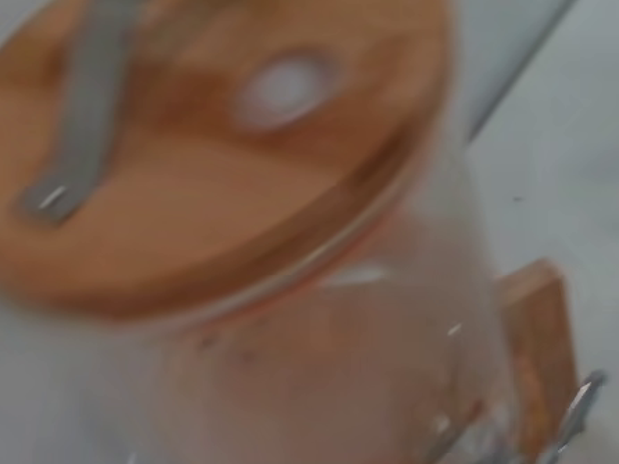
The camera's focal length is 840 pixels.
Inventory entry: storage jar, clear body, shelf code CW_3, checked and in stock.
Q1. Distance from camera to pixel (492, 24) minus distance to the round wooden lid at (208, 100): what is it?
A1. Close to 15.6 inches.

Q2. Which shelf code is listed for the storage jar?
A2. Shelf code CW_3.

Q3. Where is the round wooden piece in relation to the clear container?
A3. The round wooden piece is on top of the clear container.

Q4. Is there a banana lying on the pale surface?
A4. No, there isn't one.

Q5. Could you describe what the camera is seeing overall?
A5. It's a blurry close-up of a see-through container topped with a round brown wooden lid, with a grey metal strip across part of the lid. A piece of wood and something shiny and metallic are off to the lower right, against a pale surface.

